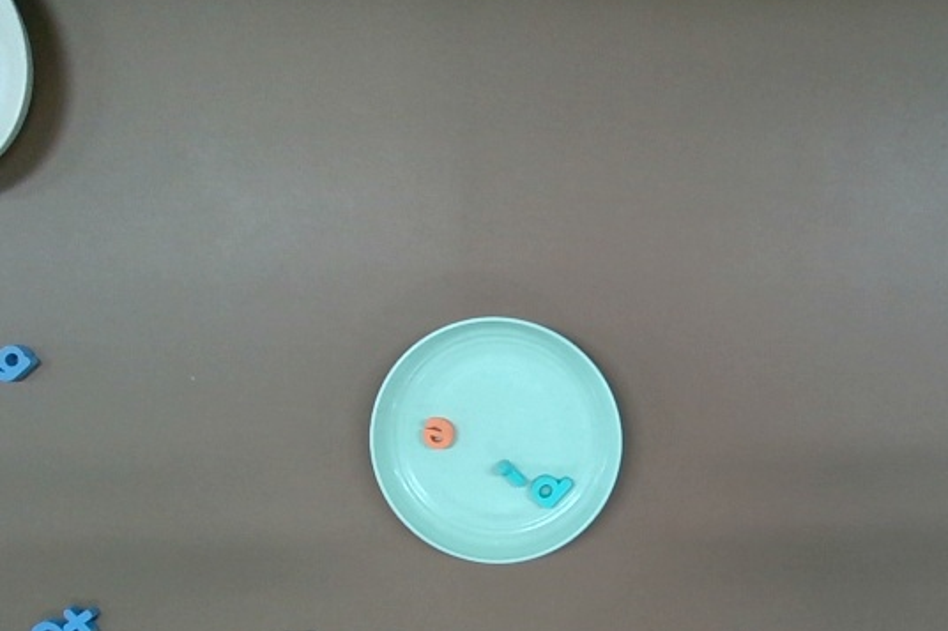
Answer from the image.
What's the camera depth reading for the blue plate at pixel (524,476), in centimetres? approx. 56.3 cm
With the gripper opened to 10 cm, will the blue plate at pixel (524,476) fit between the fingers? no
